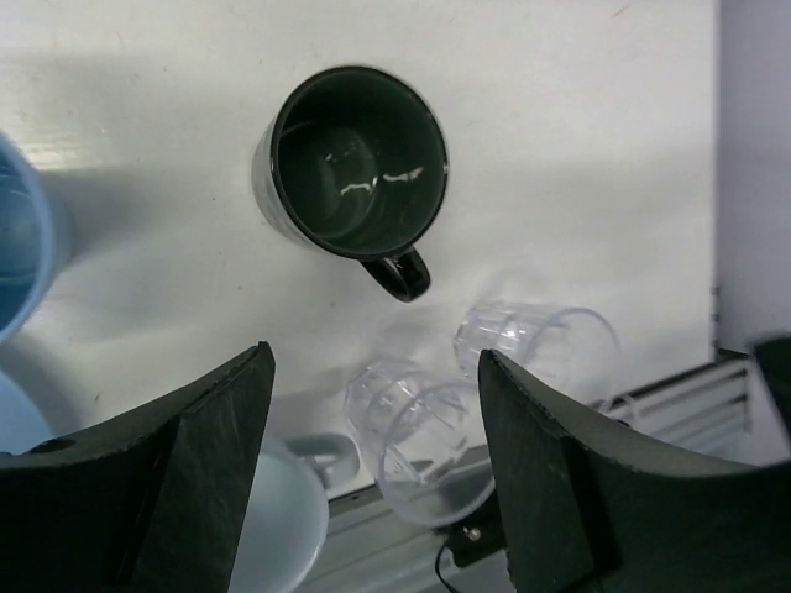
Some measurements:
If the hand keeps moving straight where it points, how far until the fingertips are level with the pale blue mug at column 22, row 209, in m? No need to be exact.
0.11m
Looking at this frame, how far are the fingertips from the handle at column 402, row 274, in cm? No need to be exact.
11cm
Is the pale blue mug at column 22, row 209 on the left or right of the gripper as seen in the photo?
Left
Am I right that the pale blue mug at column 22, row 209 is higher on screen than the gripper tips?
Yes
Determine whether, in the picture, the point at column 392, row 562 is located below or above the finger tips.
Below
